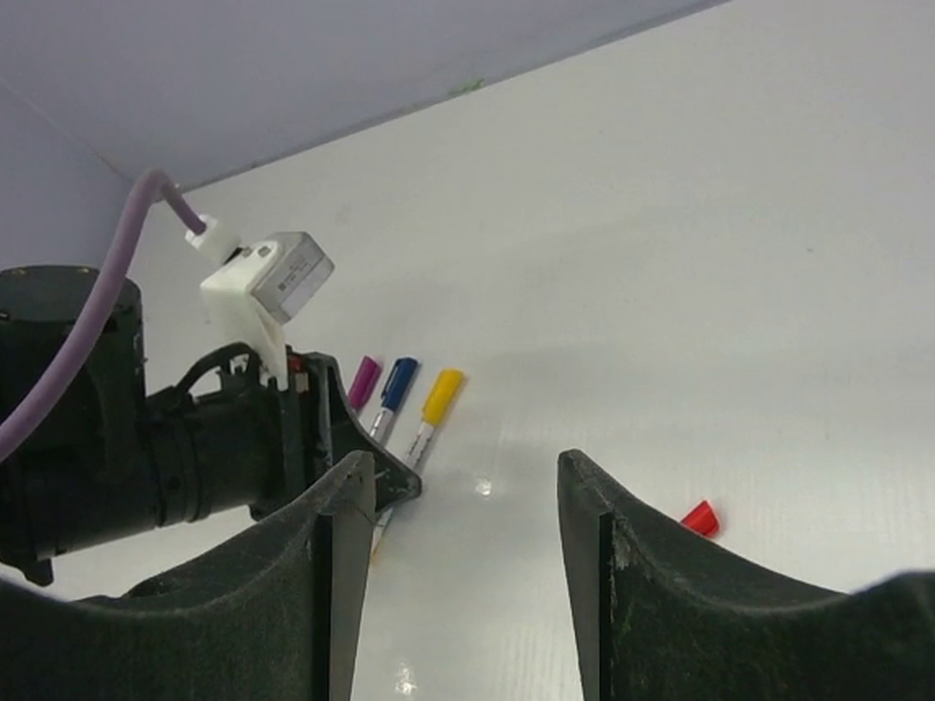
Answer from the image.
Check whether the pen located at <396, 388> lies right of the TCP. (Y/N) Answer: N
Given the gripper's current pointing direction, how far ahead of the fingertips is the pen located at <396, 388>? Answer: 20.8 centimetres
